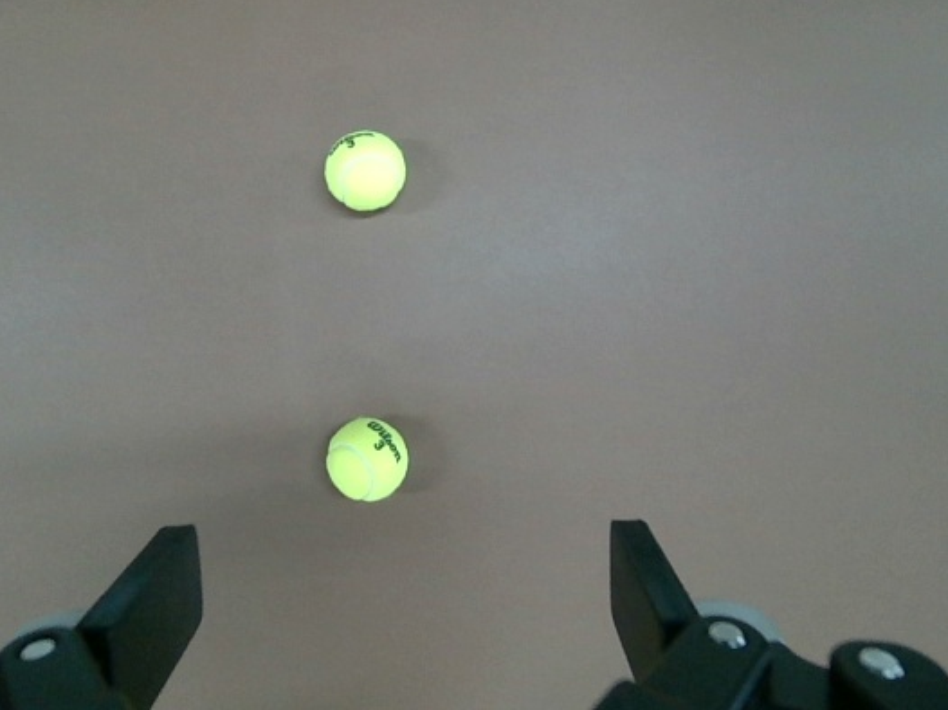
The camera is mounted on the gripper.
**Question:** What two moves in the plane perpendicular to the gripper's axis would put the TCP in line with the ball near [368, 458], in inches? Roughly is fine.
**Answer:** Left: 2 in, then down: 5 in

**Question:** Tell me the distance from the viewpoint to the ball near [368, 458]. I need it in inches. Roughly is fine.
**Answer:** Approximately 22 in

